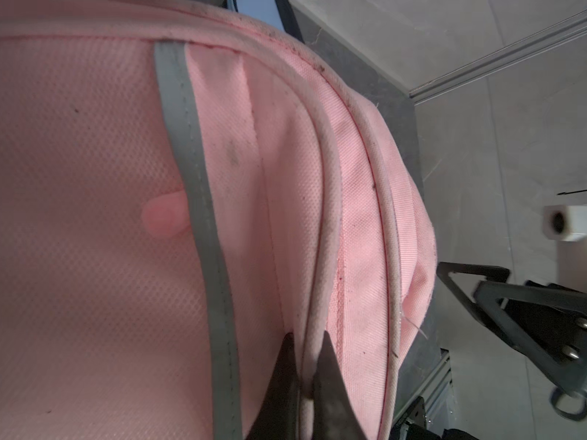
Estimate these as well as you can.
[INFO] the point at (54, 366) distance to camera: 8.9 centimetres
[INFO] measured depth of the point at (336, 238): 7.6 centimetres
[INFO] straight-line distance the point at (438, 99) to the point at (420, 172): 22.8 centimetres
[INFO] camera proximity the point at (380, 91) vs the point at (438, 99): the point at (380, 91)
[INFO] the point at (420, 172) distance from lens: 70.8 centimetres
[INFO] straight-line distance the point at (266, 95) to the point at (380, 91): 60.9 centimetres
[INFO] lens-to-point at (266, 95) distance: 7.9 centimetres
